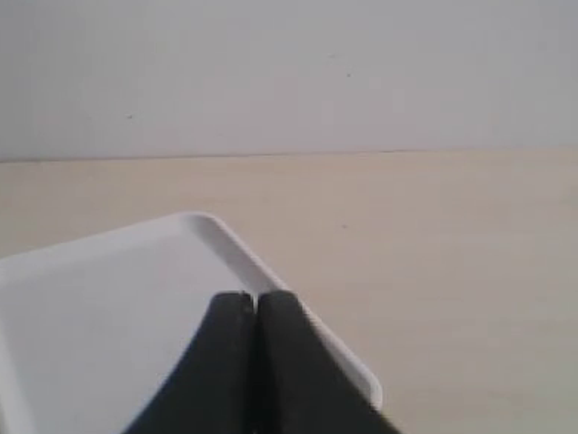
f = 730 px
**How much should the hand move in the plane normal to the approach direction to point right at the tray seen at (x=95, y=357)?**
left 9.0 cm, then down 20.1 cm

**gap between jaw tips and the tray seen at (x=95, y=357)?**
approx. 34.7 cm

